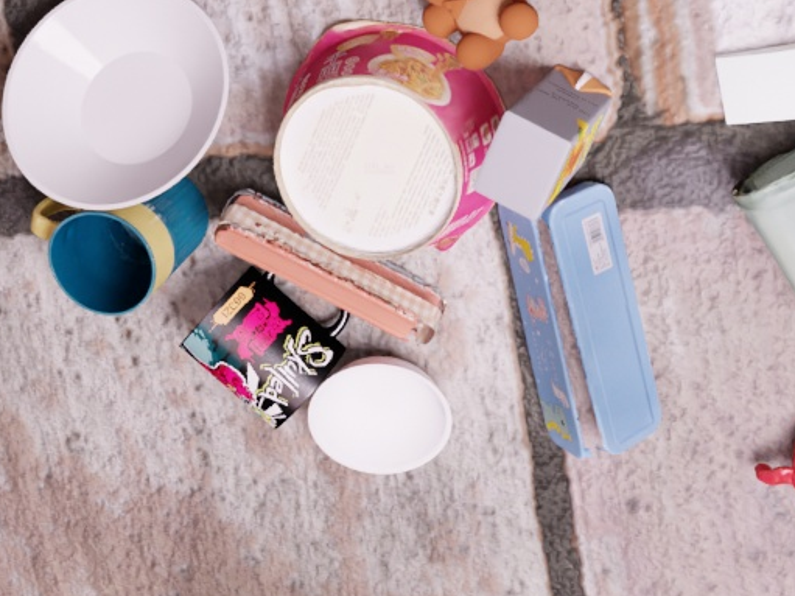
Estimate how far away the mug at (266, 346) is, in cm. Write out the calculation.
Opposite edges: (348, 314), (261, 417)
Physical size ≈ 10.4 cm
Apparent size = √((348 − 261)² + (417 − 314)²) = 135 px
Focal length ≈ 1430 px
Distance from the camera = focal length × physical size ÷ apparent size = 1430 × 10.4 ÷ 135 = 110.2 cm
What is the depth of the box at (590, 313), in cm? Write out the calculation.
Opposite edges: (560, 194), (618, 453)
Physical size ≈ 20.0 cm
Apparent size = √((618 − 560)² + (453 − 194)²) = 265 px
Distance from the camera = focal length × physical size ÷ apparent size = 1430 × 20.0 ÷ 265 = 107.9 cm
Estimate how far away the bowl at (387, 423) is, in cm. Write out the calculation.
Opposite edges: (306, 416), (452, 416)
Physical size ≈ 11.4 cm
Apparent size = 452 − 306 = 146 px
Distance from the camera = focal length × physical size ÷ apparent size = 1430 × 11.4 ÷ 146 = 111.7 cm
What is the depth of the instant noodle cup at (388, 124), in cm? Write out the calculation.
Opposite edges: (382, 21), (382, 259)
Physical size ≈ 17.2 cm
Apparent size = 259 − 21 = 238 px
Distance from the camera = focal length × physical size ÷ apparent size = 1430 × 17.2 ÷ 238 = 103.3 cm
